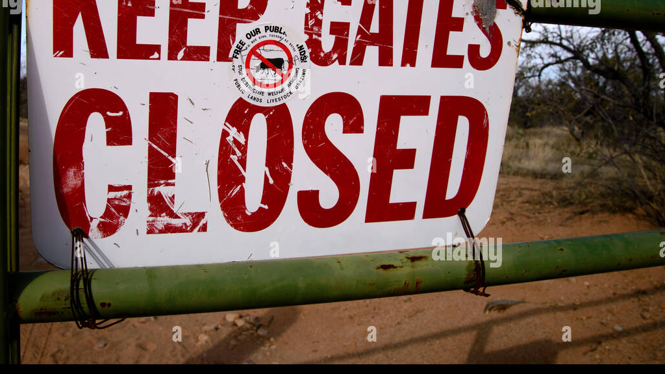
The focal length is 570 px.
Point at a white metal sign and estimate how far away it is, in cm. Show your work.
Position in the image: (263, 90)
Edge pixels: (30, 93), (512, 80)
Span in the image = sqrt((512 - 30)**2 + (93 - 80)**2) = 482 px
Physical span ~ 44.0 cm
Distance from the camera = focal length * physical span / span in the image = 570 * 44.0 / 482 = 52.0 cm
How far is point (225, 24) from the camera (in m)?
0.50
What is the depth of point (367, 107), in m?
0.54
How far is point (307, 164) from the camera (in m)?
0.54
